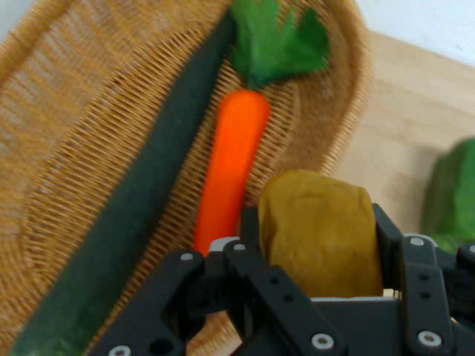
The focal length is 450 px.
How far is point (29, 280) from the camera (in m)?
0.34
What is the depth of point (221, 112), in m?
0.35
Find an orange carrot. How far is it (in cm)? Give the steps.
Pixel: (245, 110)
Endpoints: (209, 167), (247, 178)
Size in pixels = √((247 - 209)² + (178 - 167)²) = 40 px
Actual size ≈ 2.9 cm
Distance from the camera = focal length × actual size / size in pixels = 450 × 2.9 / 40 = 32.6 cm
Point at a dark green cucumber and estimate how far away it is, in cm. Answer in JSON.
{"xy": [68, 318], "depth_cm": 25.0}
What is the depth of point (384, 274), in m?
0.16
